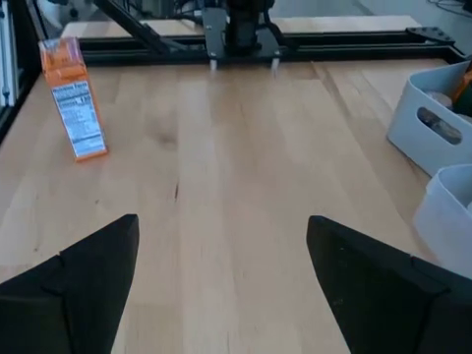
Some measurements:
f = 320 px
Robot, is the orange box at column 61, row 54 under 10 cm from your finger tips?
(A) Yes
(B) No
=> (B) No
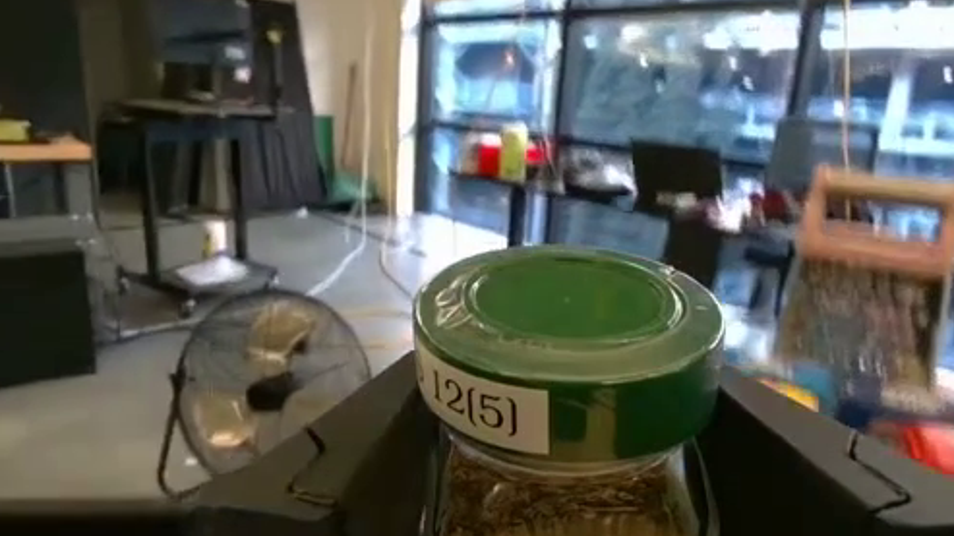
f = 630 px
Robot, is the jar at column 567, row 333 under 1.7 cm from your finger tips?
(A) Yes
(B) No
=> (B) No
